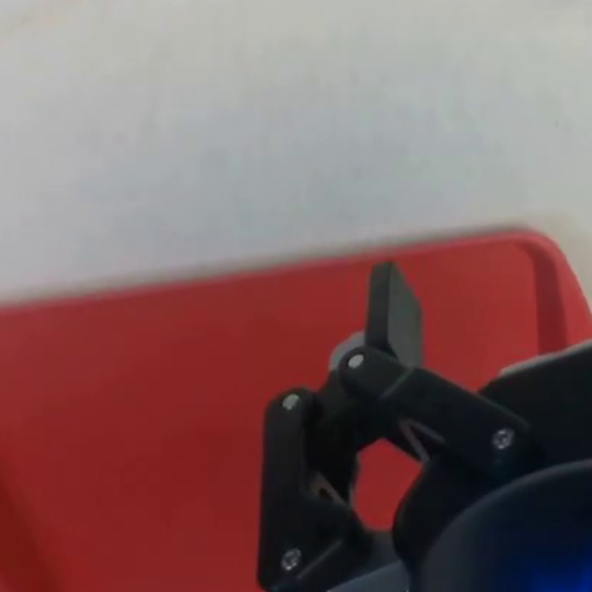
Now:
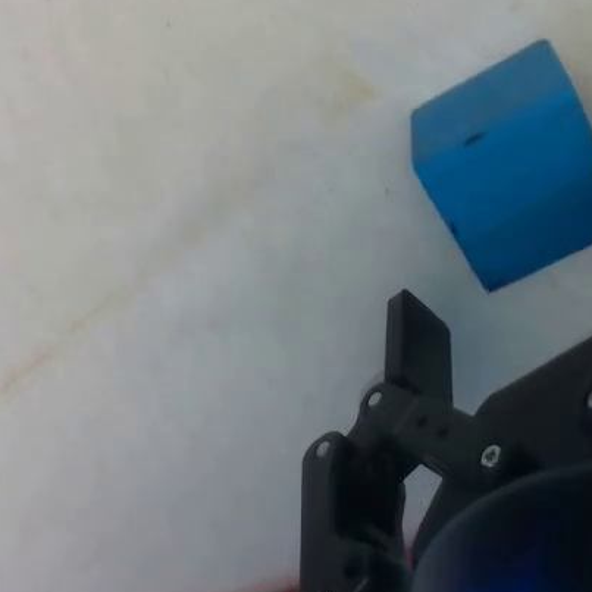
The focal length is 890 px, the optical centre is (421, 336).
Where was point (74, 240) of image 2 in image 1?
out of view
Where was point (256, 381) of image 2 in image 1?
[323, 45]
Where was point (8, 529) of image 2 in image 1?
[39, 144]
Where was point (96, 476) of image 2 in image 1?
[145, 107]
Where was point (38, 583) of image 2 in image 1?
[47, 211]
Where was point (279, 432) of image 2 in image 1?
[325, 104]
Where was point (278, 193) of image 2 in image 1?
out of view
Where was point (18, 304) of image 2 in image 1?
out of view
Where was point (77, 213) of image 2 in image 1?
out of view
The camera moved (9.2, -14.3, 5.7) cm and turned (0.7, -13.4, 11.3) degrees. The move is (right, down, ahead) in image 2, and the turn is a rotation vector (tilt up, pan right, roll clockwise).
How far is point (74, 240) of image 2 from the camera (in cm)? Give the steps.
Match in image 1: out of view, so can't triangulate
Estimated depth ≈ 31.9 cm
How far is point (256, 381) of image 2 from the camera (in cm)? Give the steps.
Match in image 1: (323, 45)
Lens distortion: small
Corrected for the turn = (323, 45) rotated by (-0.7, 13.4, -11.3) degrees = (477, 63)
Disparity in y = 63 − 381 = -318 px
Pixels from centre = 63 − 336 = -273 px
Depth = (focal length × move down − pixels from centre × move ahead) ÷ disparity = (890 × (-14.3) − (-273) × 5.7) ÷ (-318) = (-12727 − (-1556.1)) ÷ (-318) = -11170.9 ÷ (-318) = 35.1 cm
